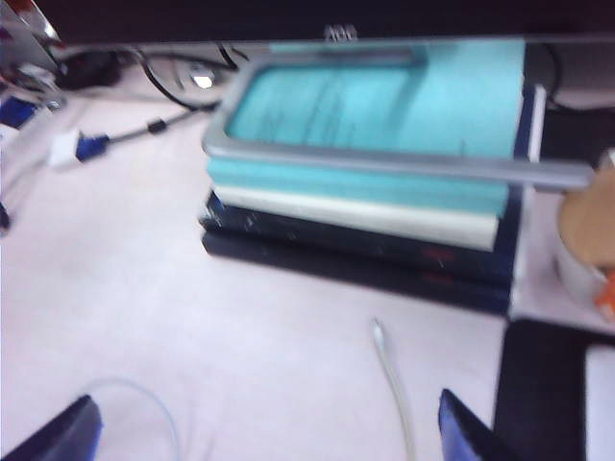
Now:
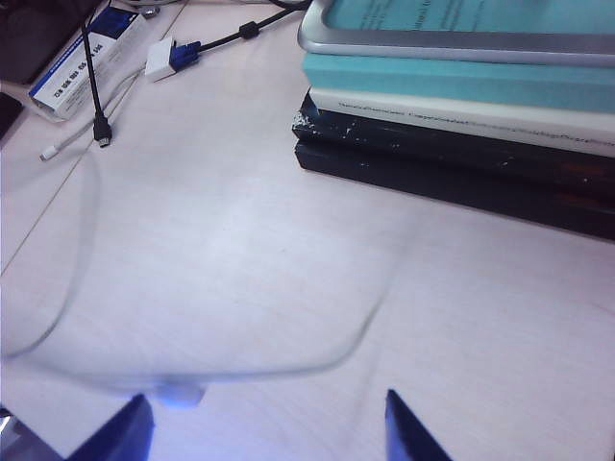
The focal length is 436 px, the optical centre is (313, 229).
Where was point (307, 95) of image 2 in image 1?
[213, 192]
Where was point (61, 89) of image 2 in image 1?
out of view
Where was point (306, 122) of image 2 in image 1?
[212, 216]
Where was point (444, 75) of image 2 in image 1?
[326, 181]
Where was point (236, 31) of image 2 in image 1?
[144, 127]
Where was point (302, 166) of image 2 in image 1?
[208, 253]
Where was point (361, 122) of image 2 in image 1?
[261, 216]
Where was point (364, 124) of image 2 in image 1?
[264, 218]
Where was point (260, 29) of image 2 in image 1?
[168, 126]
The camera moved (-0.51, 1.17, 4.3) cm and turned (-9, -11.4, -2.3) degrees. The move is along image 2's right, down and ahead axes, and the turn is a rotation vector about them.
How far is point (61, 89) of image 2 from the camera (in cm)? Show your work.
In image 1: out of view, so can't triangulate
Depth by eye ≈ 62.2 cm
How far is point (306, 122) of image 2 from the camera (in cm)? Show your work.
In image 1: (212, 216)
Lens distortion: small
With the camera's turn undone = (212, 216) rotated by (9, 11.4, 2.3) degrees = (302, 145)
Shift in y = 145 - 122 = 23 px
Pixels from centre = 145 - 229 = -84 px
Depth = (focal length * move down - pixels from centre * move ahead) / shift = (436 * 1.17 - (-84) * 4.3) / 23 = (510.12 - (-361.2)) / 23 = 871.32 / 23 = 37.9 cm
